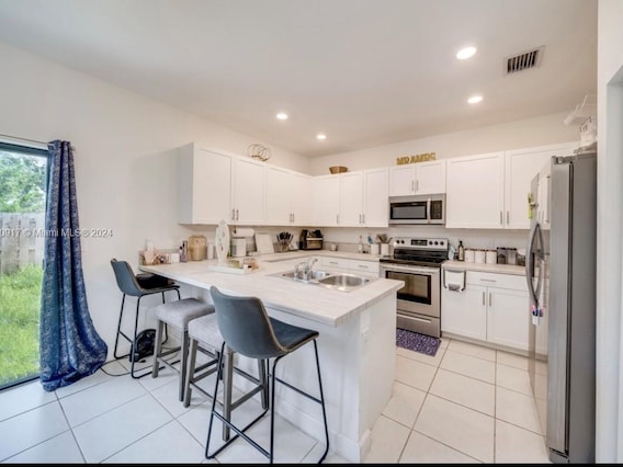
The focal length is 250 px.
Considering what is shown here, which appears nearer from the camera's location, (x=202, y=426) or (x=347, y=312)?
(x=347, y=312)

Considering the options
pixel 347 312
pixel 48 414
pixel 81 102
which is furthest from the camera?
pixel 81 102

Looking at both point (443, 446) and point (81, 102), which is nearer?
point (443, 446)

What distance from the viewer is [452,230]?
3504 millimetres

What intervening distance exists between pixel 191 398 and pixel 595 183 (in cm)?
295

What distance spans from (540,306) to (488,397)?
0.87m

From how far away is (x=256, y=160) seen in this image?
3.56 metres

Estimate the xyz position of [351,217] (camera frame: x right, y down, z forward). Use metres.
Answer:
(0.66, -0.26, 4.12)

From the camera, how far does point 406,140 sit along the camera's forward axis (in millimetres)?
3894

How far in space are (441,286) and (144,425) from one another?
3025 mm

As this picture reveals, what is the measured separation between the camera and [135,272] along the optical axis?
9.05 ft

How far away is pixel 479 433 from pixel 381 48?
279cm

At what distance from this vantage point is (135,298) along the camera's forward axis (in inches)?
109

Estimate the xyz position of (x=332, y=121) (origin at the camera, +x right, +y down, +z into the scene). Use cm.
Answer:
(28, -144, 326)

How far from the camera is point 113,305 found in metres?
2.61

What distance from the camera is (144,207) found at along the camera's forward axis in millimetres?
2825

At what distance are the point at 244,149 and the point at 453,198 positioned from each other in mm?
2991

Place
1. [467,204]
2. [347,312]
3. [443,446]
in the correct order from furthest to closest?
[467,204]
[443,446]
[347,312]

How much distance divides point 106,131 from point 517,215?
441 centimetres

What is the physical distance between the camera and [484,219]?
119 inches

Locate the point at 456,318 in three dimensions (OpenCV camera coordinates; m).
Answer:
(1.71, 0.99, 2.91)

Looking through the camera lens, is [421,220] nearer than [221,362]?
No

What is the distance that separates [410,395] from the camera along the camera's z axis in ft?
6.58
